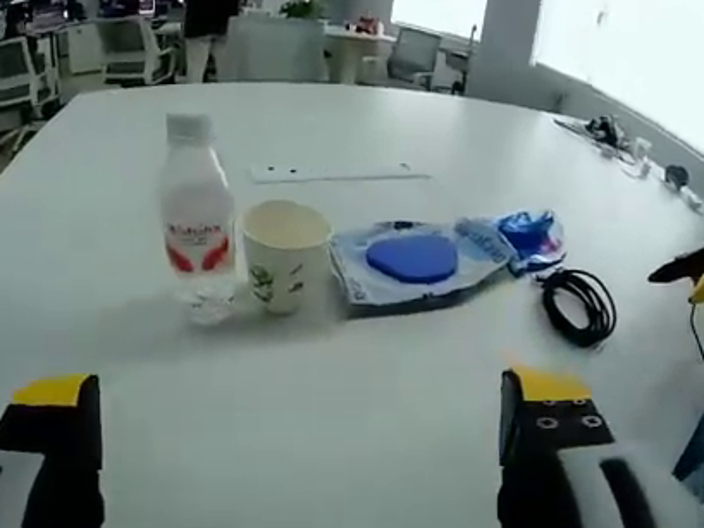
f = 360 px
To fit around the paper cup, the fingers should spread 64 mm.
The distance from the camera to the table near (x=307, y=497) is 180 mm.
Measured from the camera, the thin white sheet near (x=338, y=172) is 555 mm away.
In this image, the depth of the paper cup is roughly 270 mm.
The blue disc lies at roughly 369 mm from the camera.
